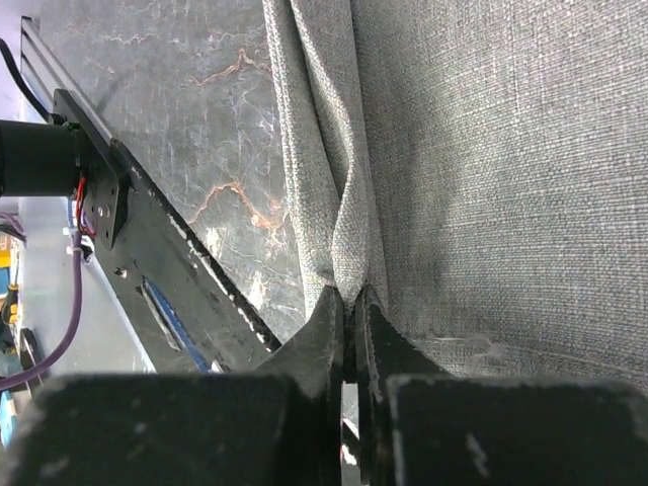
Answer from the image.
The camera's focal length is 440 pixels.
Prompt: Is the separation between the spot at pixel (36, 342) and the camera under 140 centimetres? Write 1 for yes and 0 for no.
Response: 1

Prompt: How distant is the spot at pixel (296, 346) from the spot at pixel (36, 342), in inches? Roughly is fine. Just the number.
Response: 29

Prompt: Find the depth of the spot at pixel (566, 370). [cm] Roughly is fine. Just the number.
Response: 12

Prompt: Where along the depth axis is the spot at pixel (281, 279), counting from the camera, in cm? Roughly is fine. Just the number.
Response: 22

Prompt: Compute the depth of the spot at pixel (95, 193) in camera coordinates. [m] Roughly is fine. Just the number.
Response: 0.39

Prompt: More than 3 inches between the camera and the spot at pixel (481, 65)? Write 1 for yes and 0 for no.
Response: 1

